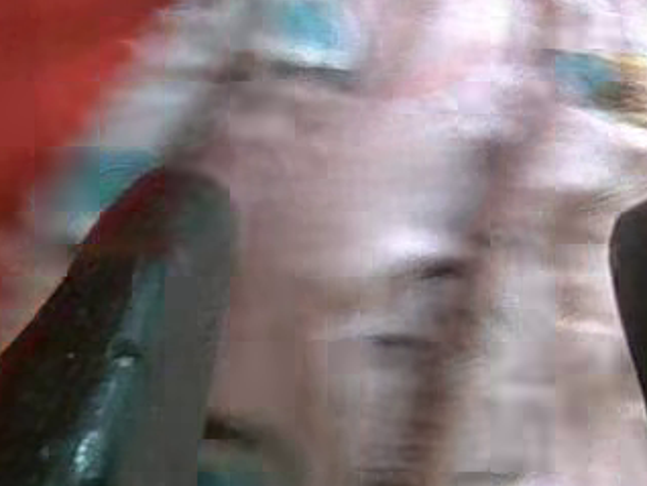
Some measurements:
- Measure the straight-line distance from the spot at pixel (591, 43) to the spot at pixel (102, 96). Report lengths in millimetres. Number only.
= 241
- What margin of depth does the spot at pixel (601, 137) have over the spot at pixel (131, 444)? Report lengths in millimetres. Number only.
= 279
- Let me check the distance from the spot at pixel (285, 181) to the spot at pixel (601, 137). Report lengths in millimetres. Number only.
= 146
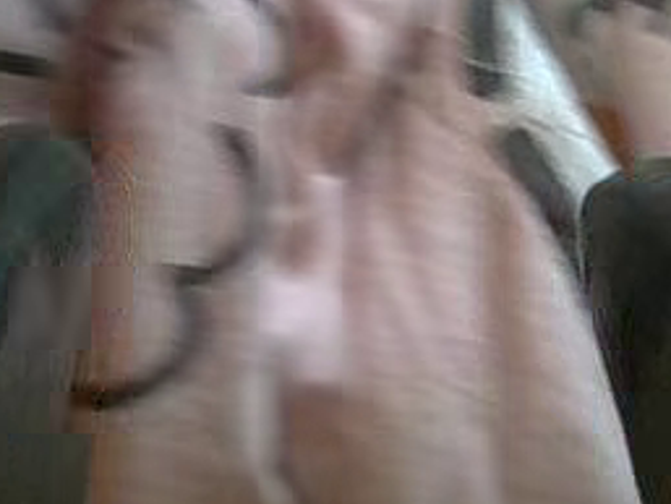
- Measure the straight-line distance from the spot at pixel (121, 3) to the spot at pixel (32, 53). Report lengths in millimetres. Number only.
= 21
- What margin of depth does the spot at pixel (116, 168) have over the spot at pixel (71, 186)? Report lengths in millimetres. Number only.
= 102
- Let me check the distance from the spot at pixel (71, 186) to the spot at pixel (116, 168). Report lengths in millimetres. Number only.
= 104
